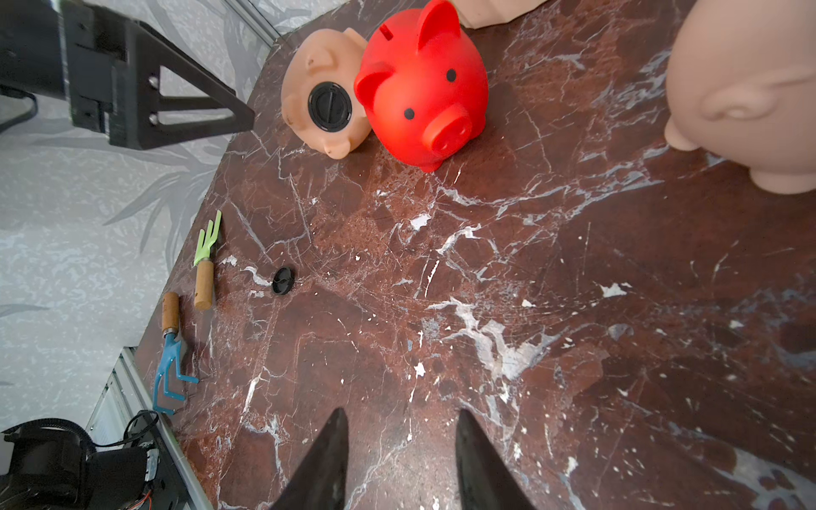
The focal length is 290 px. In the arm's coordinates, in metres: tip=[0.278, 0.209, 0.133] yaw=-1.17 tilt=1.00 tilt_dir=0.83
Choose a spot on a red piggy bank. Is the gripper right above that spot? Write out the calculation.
Red piggy bank: at (420, 83)
Spot straight below the gripper: (503, 406)
Gap right in the image ≈ -0.007 m
Gap up in the image ≈ 0.192 m
Image right, in the arm's axes = (cos(yaw), sin(yaw)) = (cos(-1.17), sin(-1.17)) = (0.390, -0.921)
Image up, in the arm's axes = (-sin(yaw), cos(yaw)) = (0.921, 0.390)
Move = gap right * image right + gap up * image up = -0.007 * (0.390, -0.921) + 0.192 * (0.921, 0.390) = (0.174, 0.081) m
Target = tip + move = (0.278, 0.209) + (0.174, 0.081) = (0.452, 0.290) m
Length of the move = sqrt(0.174^2 + 0.081^2) = 0.192 m
Lined up (within 0.02 m)? 0.192 >= 0.02, so no
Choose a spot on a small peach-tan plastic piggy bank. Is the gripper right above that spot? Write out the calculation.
Small peach-tan plastic piggy bank: at (321, 109)
Spot straight below the gripper: (503, 406)
Gap right in the image ≈ -0.129 m
Gap up in the image ≈ 0.257 m
Image right, in the arm's axes = (cos(yaw), sin(yaw)) = (cos(-1.17), sin(-1.17)) = (0.390, -0.921)
Image up, in the arm's axes = (-sin(yaw), cos(yaw)) = (0.921, 0.390)
Move = gap right * image right + gap up * image up = -0.129 * (0.390, -0.921) + 0.257 * (0.921, 0.390) = (0.186, 0.219) m
Target = tip + move = (0.278, 0.209) + (0.186, 0.219) = (0.464, 0.428) m
Length of the move = sqrt(0.186^2 + 0.219^2) = 0.287 m
Lined up (within 0.02 m)? 0.287 >= 0.02, so no
